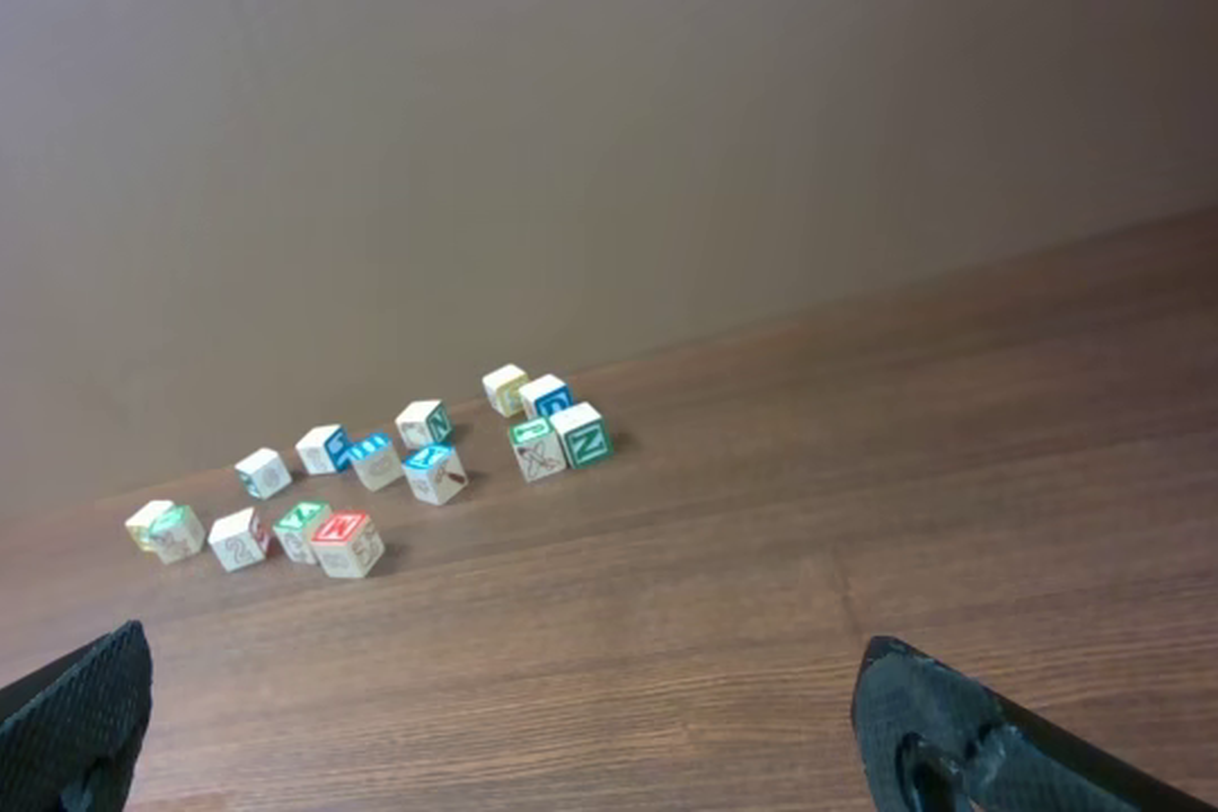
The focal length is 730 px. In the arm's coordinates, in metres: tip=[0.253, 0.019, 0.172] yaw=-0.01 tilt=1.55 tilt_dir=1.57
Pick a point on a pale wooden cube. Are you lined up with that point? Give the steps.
Pale wooden cube: pixel (346, 540)
Spot straight below the gripper: below the picture
Gap right in the picture ≈ -0.156 m
Gap up in the picture ≈ 0.300 m
Picture right, in the arm's axes = (cos(yaw), sin(yaw)) = (cos(-0.01), sin(-0.01)) = (1.000, -0.010)
Picture up, in the arm's axes = (-sin(yaw), cos(yaw)) = (0.010, 1.000)
Move = gap right × picture right + gap up × picture up = -0.156 × (1.000, -0.010) + 0.300 × (0.010, 1.000) = (-0.153, 0.302) m
Target = tip + move = (0.253, 0.019) + (-0.153, 0.302) = (0.100, 0.321) m
Length of the move = √((-0.153)² + 0.302²) = 0.339 m
Lined up (within 0.02 m)? 0.339 ≥ 0.02, so no
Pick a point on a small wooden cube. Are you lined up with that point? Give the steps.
Small wooden cube: pixel (436, 477)
Spot straight below the gripper: below the picture
Gap right in the picture ≈ -0.105 m
Gap up in the picture ≈ 0.361 m
Picture right, in the arm's axes = (cos(yaw), sin(yaw)) = (cos(-0.01), sin(-0.01)) = (1.000, -0.010)
Picture up, in the arm's axes = (-sin(yaw), cos(yaw)) = (0.010, 1.000)
Move = gap right × picture right + gap up × picture up = -0.105 × (1.000, -0.010) + 0.361 × (0.010, 1.000) = (-0.101, 0.362) m
Target = tip + move = (0.253, 0.019) + (-0.101, 0.362) = (0.152, 0.381) m
Length of the move = √((-0.101)² + 0.362²) = 0.376 m
Lined up (within 0.02 m)? 0.376 ≥ 0.02, so no
